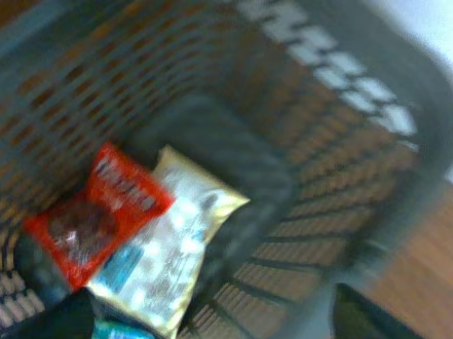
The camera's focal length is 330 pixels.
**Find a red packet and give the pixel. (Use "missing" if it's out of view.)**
column 97, row 217

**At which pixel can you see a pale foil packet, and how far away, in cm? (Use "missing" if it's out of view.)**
column 168, row 247, 42 cm

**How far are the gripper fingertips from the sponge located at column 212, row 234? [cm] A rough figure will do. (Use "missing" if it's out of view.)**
missing

